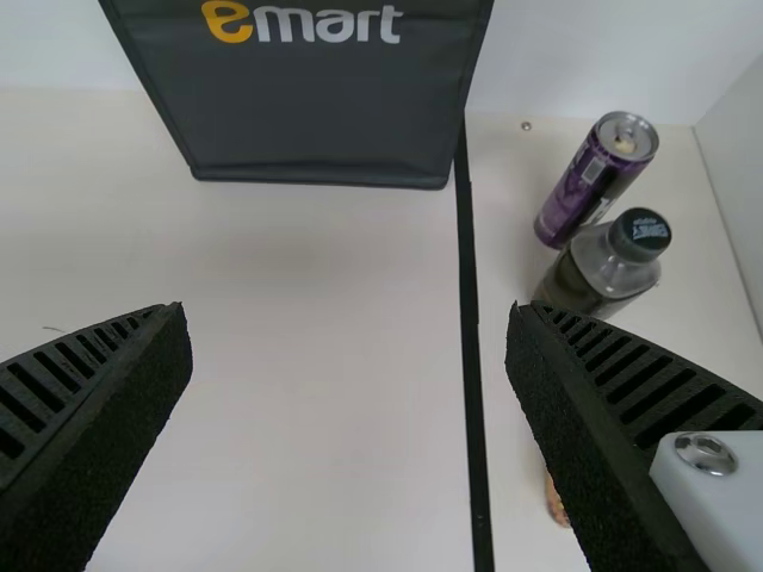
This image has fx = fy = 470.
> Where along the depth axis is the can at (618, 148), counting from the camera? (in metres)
0.390
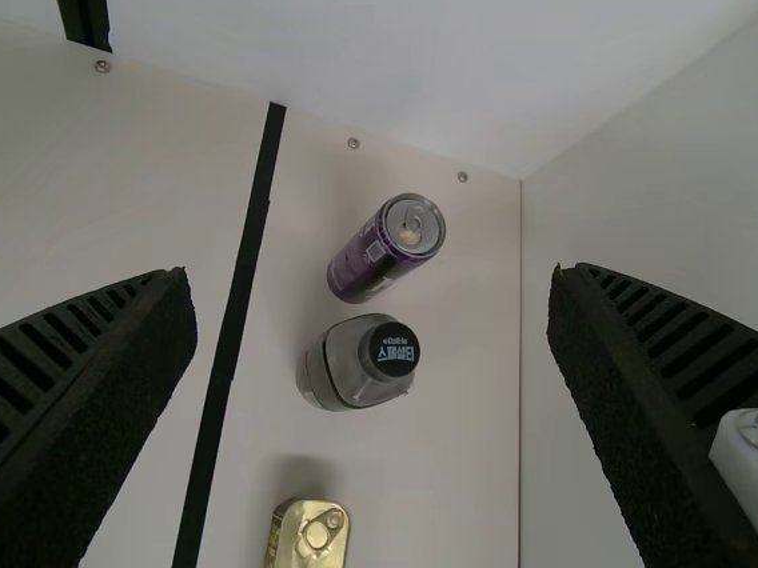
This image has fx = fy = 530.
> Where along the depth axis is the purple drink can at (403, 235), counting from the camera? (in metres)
0.403
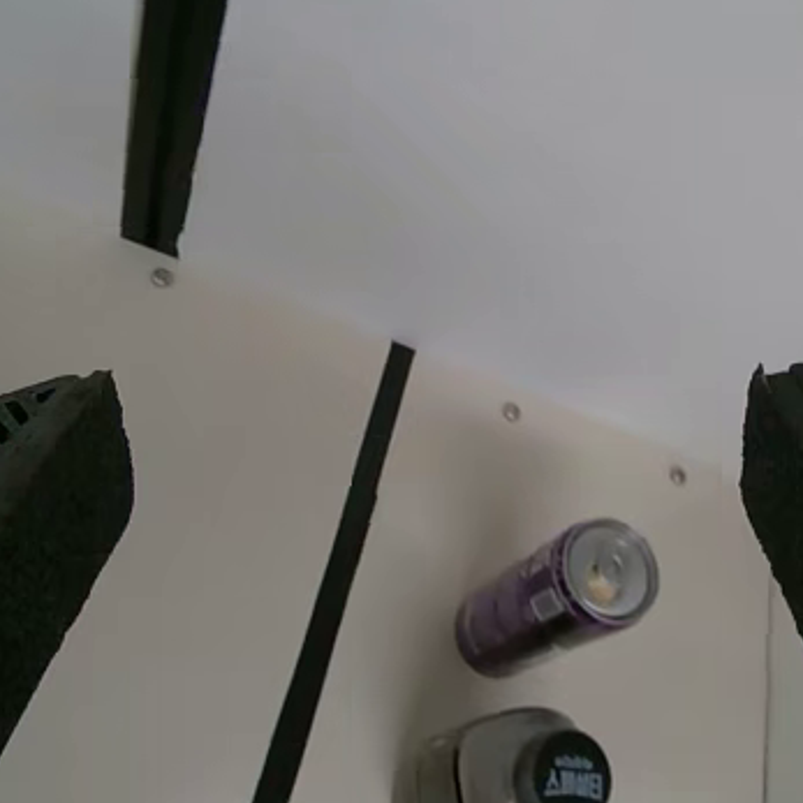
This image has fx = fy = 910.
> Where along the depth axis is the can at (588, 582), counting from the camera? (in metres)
0.448
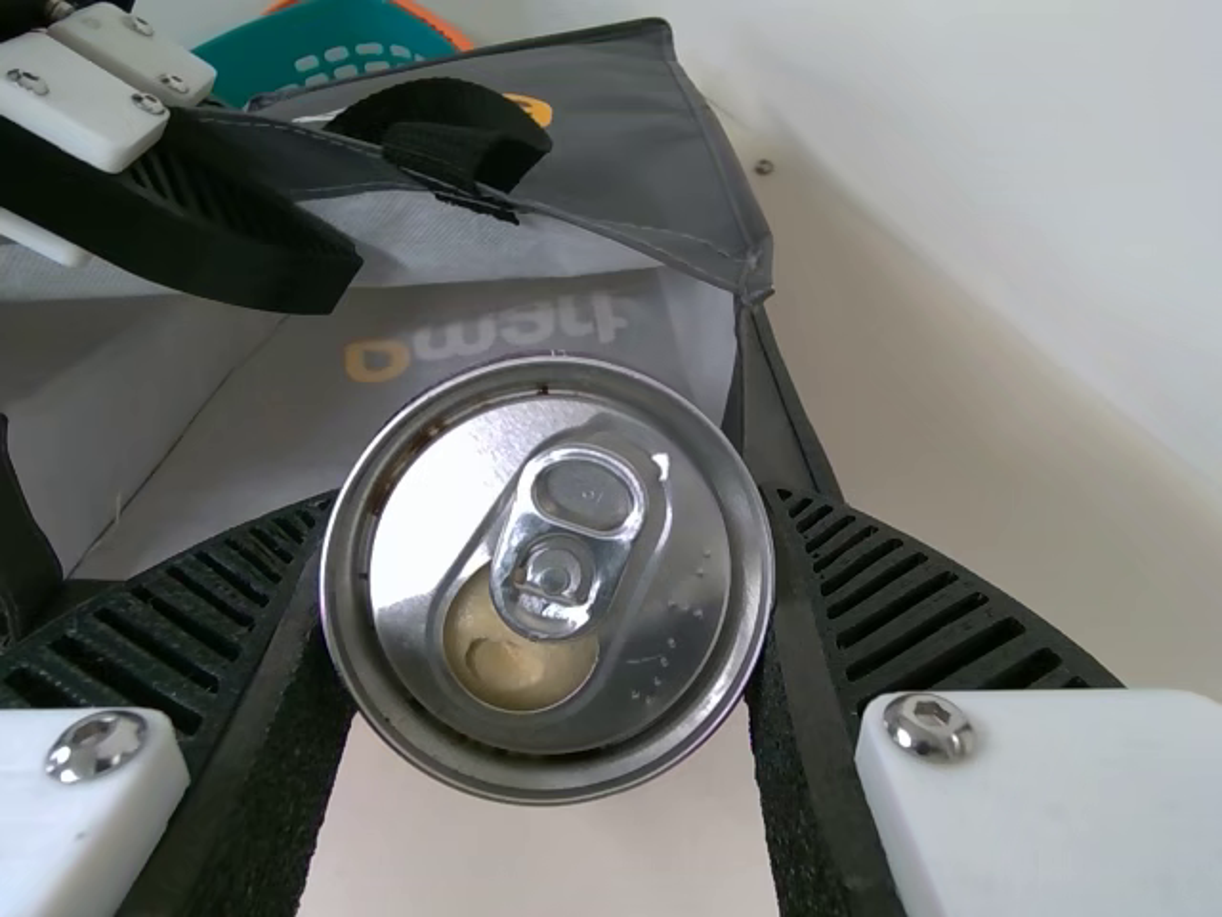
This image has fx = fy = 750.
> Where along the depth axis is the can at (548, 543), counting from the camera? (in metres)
0.090
